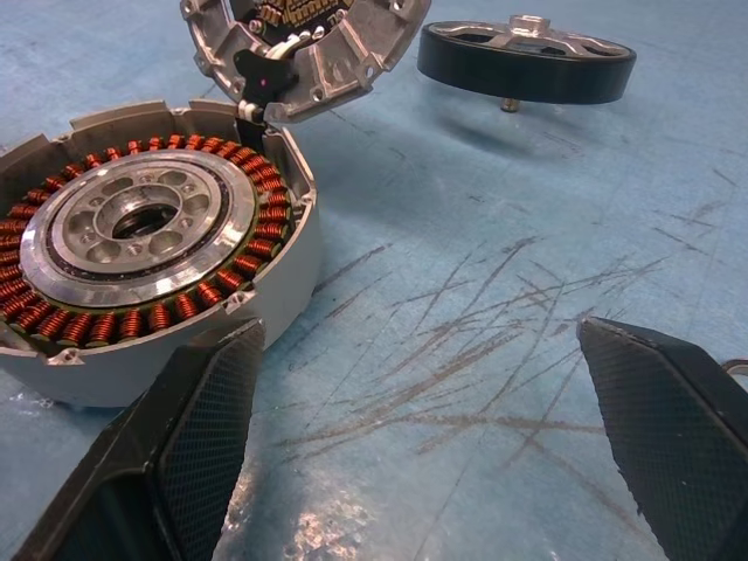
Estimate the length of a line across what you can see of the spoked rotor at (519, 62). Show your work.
Physical size ≈ 8.4 cm
Edges: (421, 71), (634, 53)
Apparent size = √((634 - 421)² + (71 - 53)²) = 214 px
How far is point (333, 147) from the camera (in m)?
0.185
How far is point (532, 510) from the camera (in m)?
0.104
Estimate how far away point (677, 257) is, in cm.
15.0
